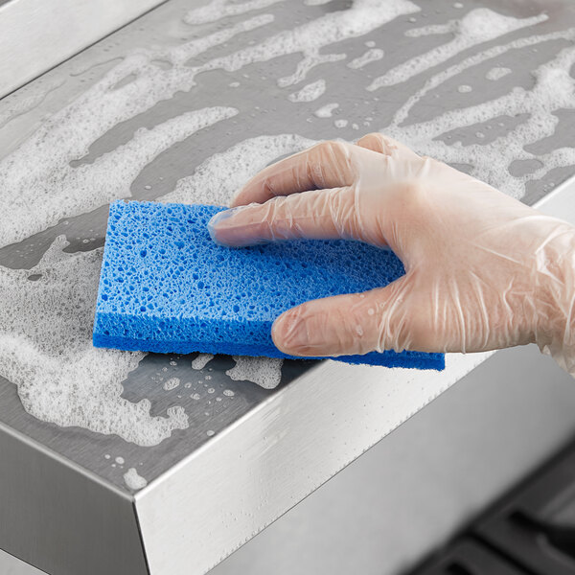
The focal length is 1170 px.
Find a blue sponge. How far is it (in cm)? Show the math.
Pixel: (223, 285)
Edges: (103, 276), (442, 356)
Apparent size = sqrt((442 - 103)^2 + (356 - 276)^2) = 348 px
Physical size: about 14.5 cm
Depth = focal length * physical size / apparent size = 1170 * 14.5 / 348 = 48.8 cm
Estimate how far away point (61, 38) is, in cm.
63.5
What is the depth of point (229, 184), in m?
0.56
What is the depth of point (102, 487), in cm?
44.1
